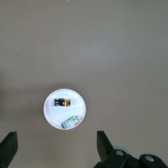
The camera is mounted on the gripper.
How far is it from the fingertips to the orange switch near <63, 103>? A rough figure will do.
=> Around 16 inches
